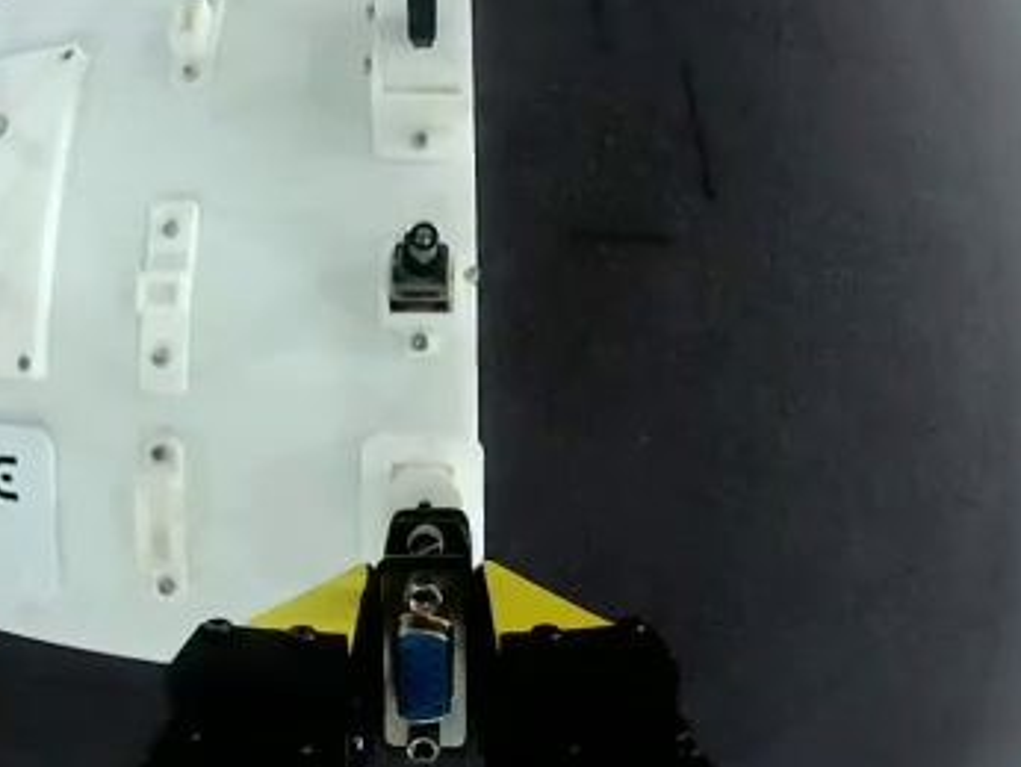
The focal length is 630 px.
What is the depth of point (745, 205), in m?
0.204
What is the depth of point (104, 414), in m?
0.173
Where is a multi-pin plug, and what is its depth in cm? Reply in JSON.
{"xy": [420, 679], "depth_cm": 8.7}
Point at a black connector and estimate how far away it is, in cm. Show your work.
Pixel: (420, 275)
Opposite edges: (421, 222), (421, 311)
Apparent size = 311 - 222 = 89 px
Real size ≈ 2.3 cm
Depth = focal length × real size / apparent size = 630 × 2.3 / 89 = 16.3 cm
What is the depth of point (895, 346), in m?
0.206
